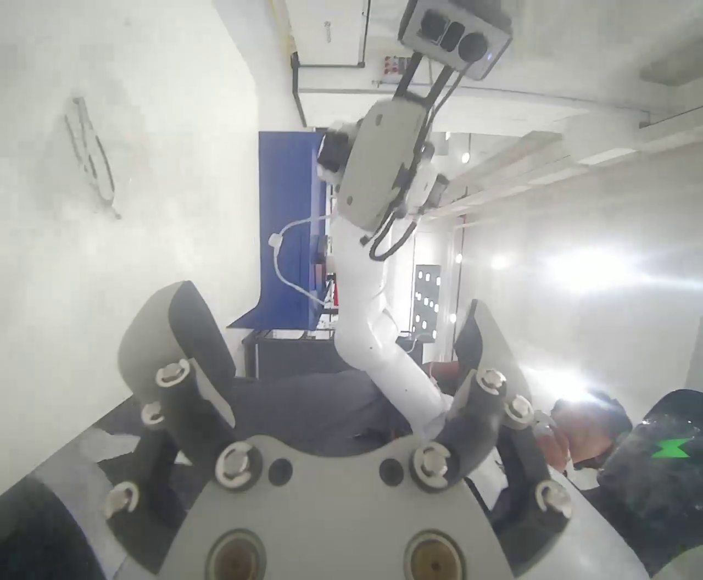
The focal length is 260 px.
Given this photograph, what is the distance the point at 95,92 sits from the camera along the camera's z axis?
229mm

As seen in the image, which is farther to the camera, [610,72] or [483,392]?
[610,72]

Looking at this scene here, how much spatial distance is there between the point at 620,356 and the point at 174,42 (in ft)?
19.164

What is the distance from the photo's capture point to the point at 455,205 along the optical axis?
7322 millimetres

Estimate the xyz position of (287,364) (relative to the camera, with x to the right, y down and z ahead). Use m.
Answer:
(-0.494, 0.693, 2.411)

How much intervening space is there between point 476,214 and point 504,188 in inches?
59.42

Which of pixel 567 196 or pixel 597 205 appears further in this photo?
pixel 567 196

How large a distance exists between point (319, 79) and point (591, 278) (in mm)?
5533

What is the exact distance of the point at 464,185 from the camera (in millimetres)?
7186

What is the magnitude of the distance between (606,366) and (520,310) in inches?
75.50

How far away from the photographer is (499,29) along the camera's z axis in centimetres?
14.4

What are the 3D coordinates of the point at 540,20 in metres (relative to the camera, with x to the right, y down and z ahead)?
(2.853, -3.847, 3.301)

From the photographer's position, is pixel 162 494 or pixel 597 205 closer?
pixel 162 494

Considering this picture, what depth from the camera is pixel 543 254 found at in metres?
5.310

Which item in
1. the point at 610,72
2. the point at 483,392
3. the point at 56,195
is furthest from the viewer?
the point at 610,72

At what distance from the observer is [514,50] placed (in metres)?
3.476

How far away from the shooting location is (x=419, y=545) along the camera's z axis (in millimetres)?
48

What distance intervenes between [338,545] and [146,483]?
51 mm

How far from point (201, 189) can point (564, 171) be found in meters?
6.353

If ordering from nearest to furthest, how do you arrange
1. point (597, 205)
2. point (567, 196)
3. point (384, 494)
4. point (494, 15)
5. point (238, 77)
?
point (384, 494) → point (494, 15) → point (238, 77) → point (597, 205) → point (567, 196)

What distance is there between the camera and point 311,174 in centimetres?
80.7

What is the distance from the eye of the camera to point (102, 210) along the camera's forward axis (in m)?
0.251

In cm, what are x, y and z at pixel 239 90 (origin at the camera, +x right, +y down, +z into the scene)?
(-22.9, -44.4, 56.8)
